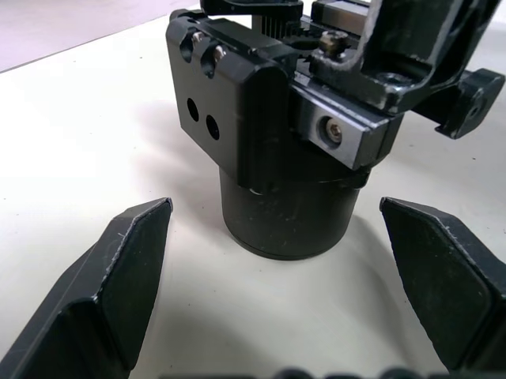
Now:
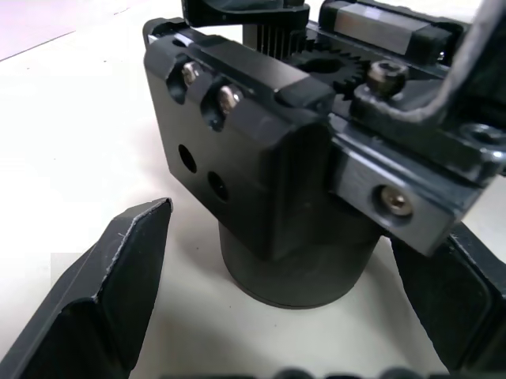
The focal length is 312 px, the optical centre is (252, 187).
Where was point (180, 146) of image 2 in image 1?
[188, 100]
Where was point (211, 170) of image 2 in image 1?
[208, 114]
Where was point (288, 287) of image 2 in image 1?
[278, 238]
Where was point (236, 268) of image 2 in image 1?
[233, 222]
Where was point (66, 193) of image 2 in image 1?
[95, 157]
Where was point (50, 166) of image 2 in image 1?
[84, 136]
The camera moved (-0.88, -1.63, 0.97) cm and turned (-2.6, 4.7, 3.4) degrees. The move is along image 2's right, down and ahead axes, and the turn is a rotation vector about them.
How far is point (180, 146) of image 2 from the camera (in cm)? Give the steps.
In image 1: (188, 100)
Lens distortion: small
Without the rotation = (188, 100) rotated by (2.6, -4.7, -3.4) degrees = (154, 87)
Disparity in y = 87 - 146 = -59 px
Pixels from centre = 87 - 187 = -100 px
Depth = (focal length * move down - pixels from centre * move ahead) / disparity = (312 * (-1.63) - (-100) * 0.97) / (-59) = (-508.56 - (-97)) / (-59) = -411.56 / (-59) = 7.0 cm
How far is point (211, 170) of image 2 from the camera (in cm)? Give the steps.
In image 1: (208, 114)
Lens distortion: small
Without the rotation = (208, 114) rotated by (2.6, -4.7, -3.4) degrees = (176, 101)
Disparity in y = 101 - 170 = -69 px
Pixels from centre = 101 - 187 = -86 px
Depth = (focal length * move down - pixels from centre * move ahead) / disparity = (312 * (-1.63) - (-86) * 0.97) / (-69) = (-508.56 - (-83.42)) / (-69) = -425.14 / (-69) = 6.2 cm
